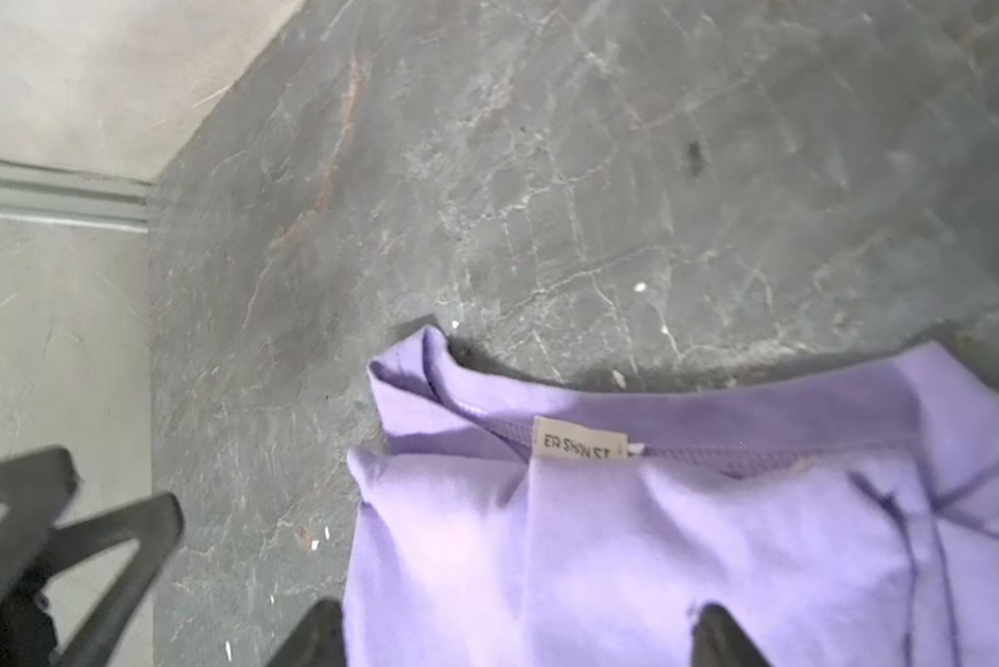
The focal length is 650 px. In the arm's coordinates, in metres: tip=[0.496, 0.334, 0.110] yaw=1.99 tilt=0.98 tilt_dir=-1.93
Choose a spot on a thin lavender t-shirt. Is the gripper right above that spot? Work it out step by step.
Thin lavender t-shirt: pixel (845, 503)
Where the gripper would land: (515, 630)
Gap right in the image ≈ 0.018 m
Gap up in the image ≈ 0.008 m
Image right, in the arm's axes = (cos(yaw), sin(yaw)) = (cos(1.99), sin(1.99)) = (-0.407, 0.913)
Image up, in the arm's axes = (-sin(yaw), cos(yaw)) = (-0.913, -0.407)
Move = gap right × image right + gap up × image up = 0.018 × (-0.407, 0.913) + 0.008 × (-0.913, -0.407) = (-0.015, 0.013) m
Target = tip + move = (0.496, 0.334) + (-0.015, 0.013) = (0.481, 0.347) m
Distance to move = √((-0.015)² + 0.013²) = 0.01985 m
Lined up (within 0.02 m)? 0.01985 < 0.02, so yes
